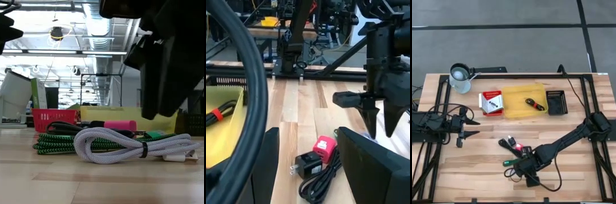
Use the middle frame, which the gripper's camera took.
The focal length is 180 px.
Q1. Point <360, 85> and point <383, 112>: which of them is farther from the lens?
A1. point <360, 85>

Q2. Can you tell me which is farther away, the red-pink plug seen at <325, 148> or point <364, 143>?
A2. the red-pink plug seen at <325, 148>

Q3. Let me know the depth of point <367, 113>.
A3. 13.6 inches

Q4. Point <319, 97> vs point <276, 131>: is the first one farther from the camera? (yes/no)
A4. yes

